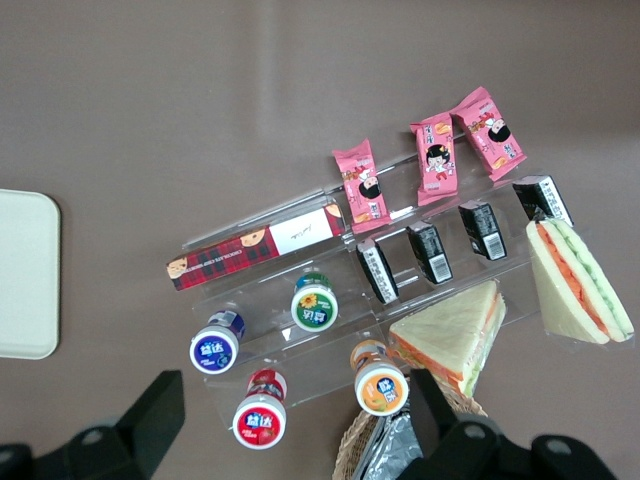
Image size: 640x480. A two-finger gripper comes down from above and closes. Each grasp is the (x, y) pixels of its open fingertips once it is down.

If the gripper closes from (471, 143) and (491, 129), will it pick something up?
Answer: No

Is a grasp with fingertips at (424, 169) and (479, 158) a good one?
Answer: No

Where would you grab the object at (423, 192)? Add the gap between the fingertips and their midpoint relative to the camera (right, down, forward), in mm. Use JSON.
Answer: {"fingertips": [[456, 151], [507, 121]], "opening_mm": 86, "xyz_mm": [230, -153, 562]}

